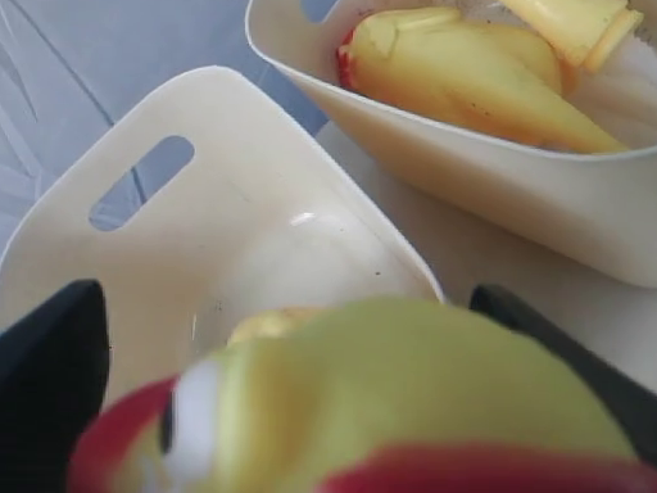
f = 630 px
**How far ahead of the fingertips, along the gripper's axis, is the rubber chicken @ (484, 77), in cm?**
Around 20.1 cm to go.

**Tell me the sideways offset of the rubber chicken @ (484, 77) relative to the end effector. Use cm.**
Something like 9.7 cm to the right.

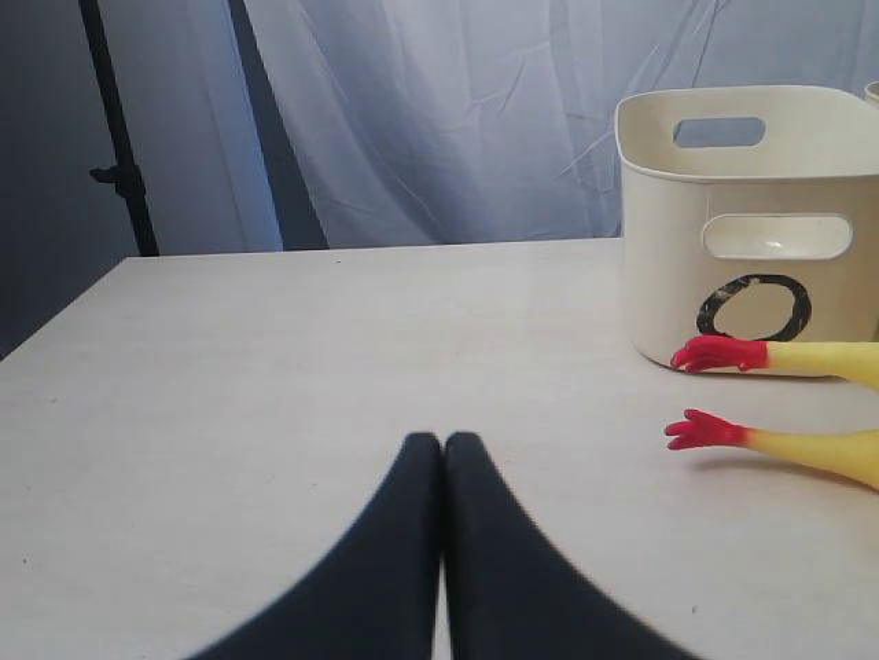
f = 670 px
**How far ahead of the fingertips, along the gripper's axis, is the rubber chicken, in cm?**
Around 19.9 cm to go.

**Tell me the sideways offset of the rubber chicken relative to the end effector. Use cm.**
Something like 20.9 cm to the right.

